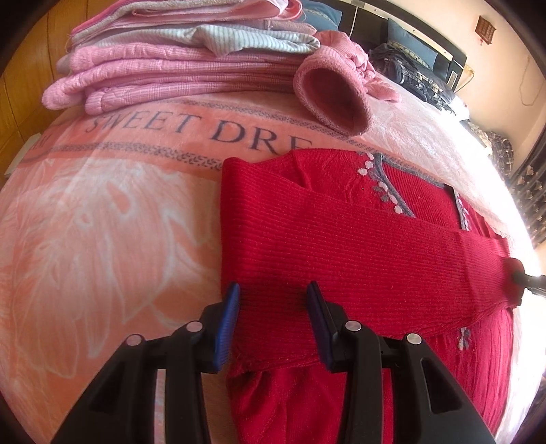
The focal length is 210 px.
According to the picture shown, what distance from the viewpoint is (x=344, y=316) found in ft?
0.280

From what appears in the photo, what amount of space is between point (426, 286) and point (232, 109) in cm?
28.6

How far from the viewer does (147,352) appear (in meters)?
0.061

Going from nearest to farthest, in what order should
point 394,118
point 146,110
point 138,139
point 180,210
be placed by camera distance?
point 180,210, point 138,139, point 146,110, point 394,118

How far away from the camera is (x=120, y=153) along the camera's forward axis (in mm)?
163

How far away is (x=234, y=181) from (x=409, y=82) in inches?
44.89

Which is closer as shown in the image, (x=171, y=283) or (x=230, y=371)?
(x=230, y=371)

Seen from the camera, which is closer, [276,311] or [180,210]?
[276,311]

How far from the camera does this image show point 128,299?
107 mm

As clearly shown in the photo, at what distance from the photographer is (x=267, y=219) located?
0.462 feet

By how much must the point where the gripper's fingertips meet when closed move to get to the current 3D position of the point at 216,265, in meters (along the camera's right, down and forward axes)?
(-0.037, -0.012, 0.004)

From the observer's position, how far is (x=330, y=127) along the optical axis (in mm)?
243

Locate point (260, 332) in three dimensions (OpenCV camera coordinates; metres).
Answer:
(-0.006, 0.055, 0.106)

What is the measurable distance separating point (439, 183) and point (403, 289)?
0.222 metres

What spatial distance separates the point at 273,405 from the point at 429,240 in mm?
188

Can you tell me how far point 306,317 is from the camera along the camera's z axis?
114 millimetres

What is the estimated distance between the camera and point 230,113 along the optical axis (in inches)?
8.82

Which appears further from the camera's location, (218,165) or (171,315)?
(218,165)

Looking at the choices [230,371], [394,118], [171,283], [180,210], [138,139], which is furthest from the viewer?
[394,118]

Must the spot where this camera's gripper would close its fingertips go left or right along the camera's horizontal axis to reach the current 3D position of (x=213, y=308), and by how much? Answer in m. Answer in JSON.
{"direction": "left", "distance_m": 0.028}

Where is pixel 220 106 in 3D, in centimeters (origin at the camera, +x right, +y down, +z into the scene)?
(-6.8, -16.5, 23.2)

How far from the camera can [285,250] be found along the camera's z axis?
13.4 cm

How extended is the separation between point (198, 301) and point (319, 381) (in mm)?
89

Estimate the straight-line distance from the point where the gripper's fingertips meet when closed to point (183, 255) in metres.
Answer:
0.063

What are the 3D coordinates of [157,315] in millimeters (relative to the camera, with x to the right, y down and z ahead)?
(-71, 51, 108)

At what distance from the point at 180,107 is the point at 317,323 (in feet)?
0.911

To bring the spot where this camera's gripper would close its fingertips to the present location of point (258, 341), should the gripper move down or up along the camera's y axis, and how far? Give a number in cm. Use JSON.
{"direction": "down", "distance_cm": 2.5}
